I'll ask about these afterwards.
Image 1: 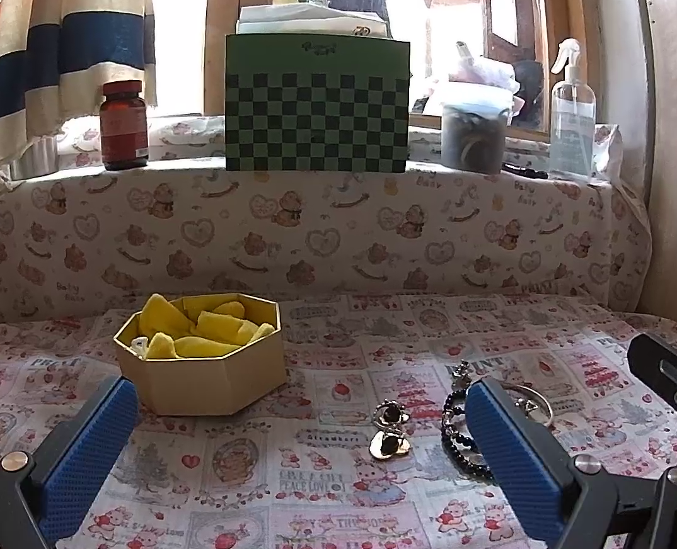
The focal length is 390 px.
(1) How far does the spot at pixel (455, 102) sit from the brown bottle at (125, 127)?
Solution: ~37.5 cm
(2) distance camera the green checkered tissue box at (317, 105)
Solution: ~32.9 cm
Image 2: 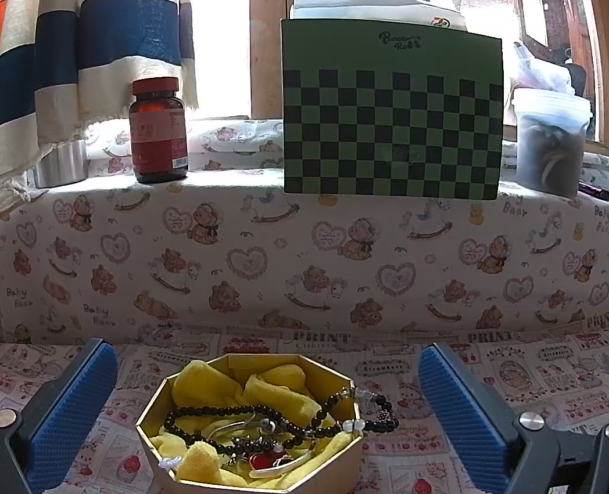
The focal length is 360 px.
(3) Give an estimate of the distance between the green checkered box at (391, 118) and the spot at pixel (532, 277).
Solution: ~21.4 cm
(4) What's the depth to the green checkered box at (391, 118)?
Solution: ~24.0 cm
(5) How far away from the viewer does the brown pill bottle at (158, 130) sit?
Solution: ~29.7 cm
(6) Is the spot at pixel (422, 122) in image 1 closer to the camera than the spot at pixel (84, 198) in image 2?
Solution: Nope
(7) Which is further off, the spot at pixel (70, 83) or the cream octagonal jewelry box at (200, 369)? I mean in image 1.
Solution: The spot at pixel (70, 83)
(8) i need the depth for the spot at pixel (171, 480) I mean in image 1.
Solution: ~17.6 cm
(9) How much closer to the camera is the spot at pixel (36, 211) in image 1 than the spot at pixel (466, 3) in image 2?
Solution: 45.0 cm
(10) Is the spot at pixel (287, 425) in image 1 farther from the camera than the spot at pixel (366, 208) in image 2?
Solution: Nope
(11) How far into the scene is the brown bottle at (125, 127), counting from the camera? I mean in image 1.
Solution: ~35.1 cm
